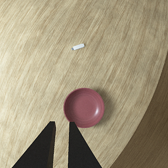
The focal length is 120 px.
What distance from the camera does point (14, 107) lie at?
370mm

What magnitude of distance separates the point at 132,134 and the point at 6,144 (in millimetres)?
502

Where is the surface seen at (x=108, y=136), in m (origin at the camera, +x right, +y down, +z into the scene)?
(0.084, 0.174, 0.354)

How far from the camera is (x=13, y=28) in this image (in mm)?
380

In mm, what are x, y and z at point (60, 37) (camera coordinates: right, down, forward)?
(-79, -159, 370)

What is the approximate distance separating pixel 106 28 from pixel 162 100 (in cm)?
96.5

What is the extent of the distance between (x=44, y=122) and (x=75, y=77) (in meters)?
0.186

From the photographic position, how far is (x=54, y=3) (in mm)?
376

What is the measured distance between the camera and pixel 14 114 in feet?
1.211

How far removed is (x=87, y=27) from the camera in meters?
0.368

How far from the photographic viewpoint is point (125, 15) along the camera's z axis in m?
0.364

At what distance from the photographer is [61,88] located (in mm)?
365

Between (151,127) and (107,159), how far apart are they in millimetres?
837

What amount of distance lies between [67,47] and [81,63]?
0.070 meters

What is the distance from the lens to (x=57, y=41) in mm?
370

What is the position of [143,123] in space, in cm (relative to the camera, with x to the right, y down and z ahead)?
(56.3, 36.5, 94.7)

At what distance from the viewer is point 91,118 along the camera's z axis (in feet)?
1.149
